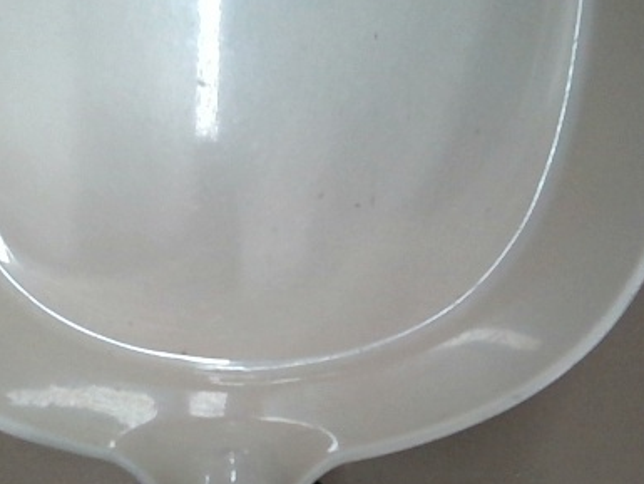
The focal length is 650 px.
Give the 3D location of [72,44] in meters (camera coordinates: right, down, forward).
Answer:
(-0.080, -0.063, 0.208)

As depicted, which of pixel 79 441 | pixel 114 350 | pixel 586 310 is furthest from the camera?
pixel 114 350

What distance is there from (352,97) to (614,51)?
0.257 feet

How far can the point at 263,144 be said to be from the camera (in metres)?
0.21

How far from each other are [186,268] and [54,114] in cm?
6.6

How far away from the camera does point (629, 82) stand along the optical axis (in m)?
0.20

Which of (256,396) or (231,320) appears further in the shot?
(231,320)

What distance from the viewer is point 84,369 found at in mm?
179

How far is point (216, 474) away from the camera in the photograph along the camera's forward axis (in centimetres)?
14.5

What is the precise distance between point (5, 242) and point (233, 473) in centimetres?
11.4

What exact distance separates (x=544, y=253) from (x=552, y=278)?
0.043ft

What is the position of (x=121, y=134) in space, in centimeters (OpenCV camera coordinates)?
(-6.5, -3.5, 20.9)

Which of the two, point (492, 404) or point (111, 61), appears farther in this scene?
point (111, 61)

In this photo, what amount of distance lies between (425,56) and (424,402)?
112mm

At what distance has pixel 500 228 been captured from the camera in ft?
0.69

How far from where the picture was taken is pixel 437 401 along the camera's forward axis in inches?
6.41

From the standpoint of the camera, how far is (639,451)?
22.6cm

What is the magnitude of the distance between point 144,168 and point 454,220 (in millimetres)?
101

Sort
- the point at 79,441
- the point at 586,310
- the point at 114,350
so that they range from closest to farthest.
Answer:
the point at 79,441 < the point at 586,310 < the point at 114,350

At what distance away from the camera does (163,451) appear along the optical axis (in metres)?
0.15

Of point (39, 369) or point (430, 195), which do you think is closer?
point (39, 369)

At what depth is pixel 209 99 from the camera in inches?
8.31

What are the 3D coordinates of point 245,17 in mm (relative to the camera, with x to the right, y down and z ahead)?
(-25, -71, 211)
